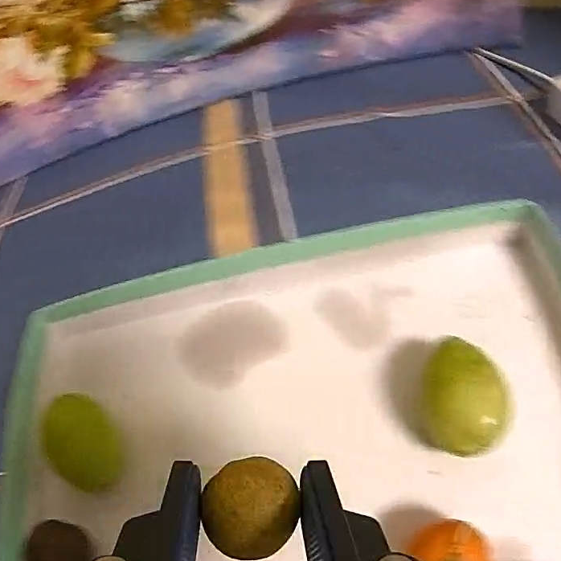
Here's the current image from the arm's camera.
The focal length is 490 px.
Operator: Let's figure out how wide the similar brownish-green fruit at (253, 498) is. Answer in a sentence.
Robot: The real width of the similar brownish-green fruit at (253, 498) is roughly 1.0 in.
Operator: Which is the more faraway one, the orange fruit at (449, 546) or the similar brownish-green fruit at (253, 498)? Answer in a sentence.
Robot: Measured from the camera, the farther of the orange fruit at (449, 546) and the similar brownish-green fruit at (253, 498) is the orange fruit.
